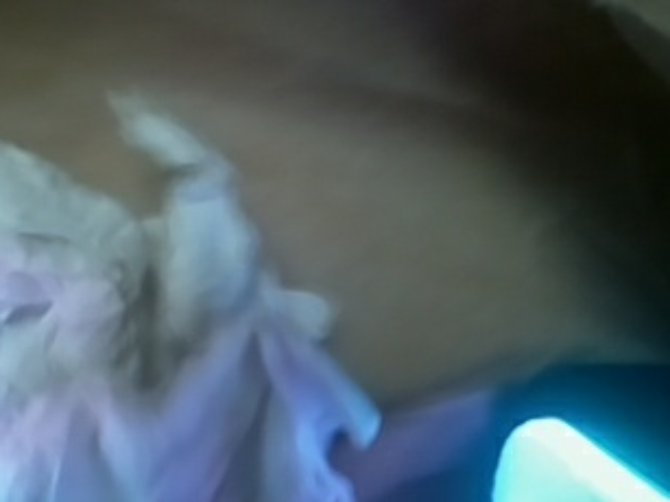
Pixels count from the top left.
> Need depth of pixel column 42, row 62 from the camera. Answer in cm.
Around 9.1 cm.
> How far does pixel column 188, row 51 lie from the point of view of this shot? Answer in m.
Around 0.096 m.
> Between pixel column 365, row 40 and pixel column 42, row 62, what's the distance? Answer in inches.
Around 1.8 in.
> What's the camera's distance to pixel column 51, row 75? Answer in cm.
Around 9.2 cm.
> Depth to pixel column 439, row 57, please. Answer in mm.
Around 104 mm.
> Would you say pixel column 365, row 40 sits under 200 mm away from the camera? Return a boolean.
True
